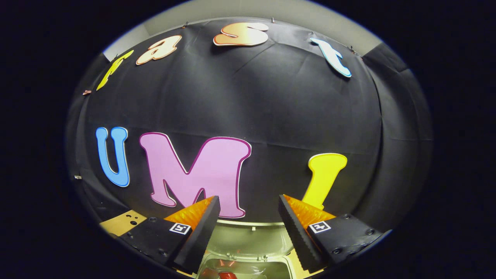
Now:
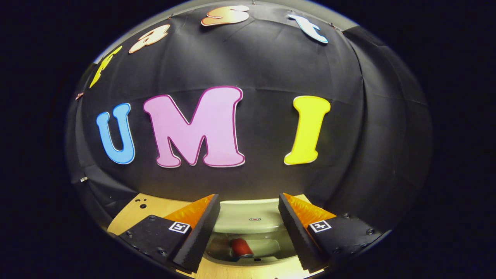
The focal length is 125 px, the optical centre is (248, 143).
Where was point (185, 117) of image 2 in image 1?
[182, 165]
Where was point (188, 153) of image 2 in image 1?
[184, 199]
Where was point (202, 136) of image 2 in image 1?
[200, 188]
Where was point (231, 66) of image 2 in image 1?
[241, 110]
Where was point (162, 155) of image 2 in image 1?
[157, 193]
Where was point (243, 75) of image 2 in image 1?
[254, 123]
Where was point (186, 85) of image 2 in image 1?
[187, 127]
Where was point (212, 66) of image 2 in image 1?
[218, 108]
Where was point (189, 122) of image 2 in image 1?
[187, 172]
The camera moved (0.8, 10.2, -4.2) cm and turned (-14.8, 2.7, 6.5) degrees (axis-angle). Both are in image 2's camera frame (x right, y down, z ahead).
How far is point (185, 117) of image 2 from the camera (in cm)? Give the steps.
Same point in image 1: (182, 165)
Lens distortion: too large to triangulate
Depth by eye ~ 35.3 cm
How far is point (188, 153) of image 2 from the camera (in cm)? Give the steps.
Same point in image 1: (184, 199)
Lens distortion: too large to triangulate
Depth by eye ~ 40.5 cm
